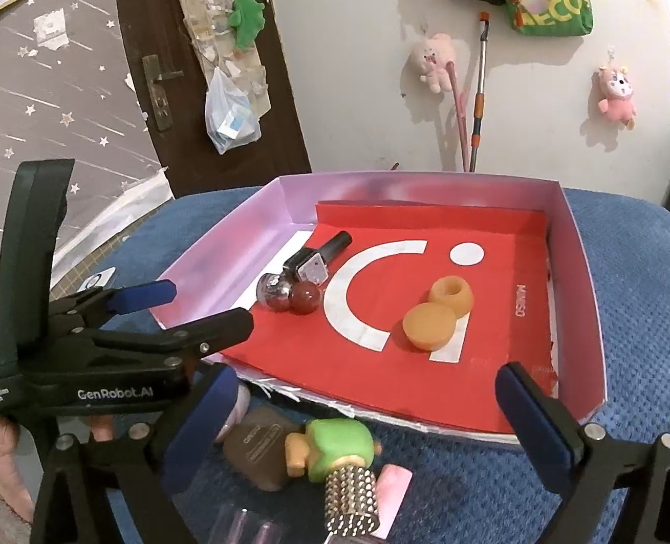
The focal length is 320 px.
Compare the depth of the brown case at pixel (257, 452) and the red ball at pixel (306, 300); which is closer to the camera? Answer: the brown case
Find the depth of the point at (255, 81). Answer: approx. 106.6 centimetres
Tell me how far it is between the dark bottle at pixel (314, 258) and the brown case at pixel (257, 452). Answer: approx. 17.3 centimetres
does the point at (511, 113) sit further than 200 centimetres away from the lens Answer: no
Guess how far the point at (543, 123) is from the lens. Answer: approx. 96.2 centimetres
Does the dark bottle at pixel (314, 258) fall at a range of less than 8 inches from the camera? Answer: no
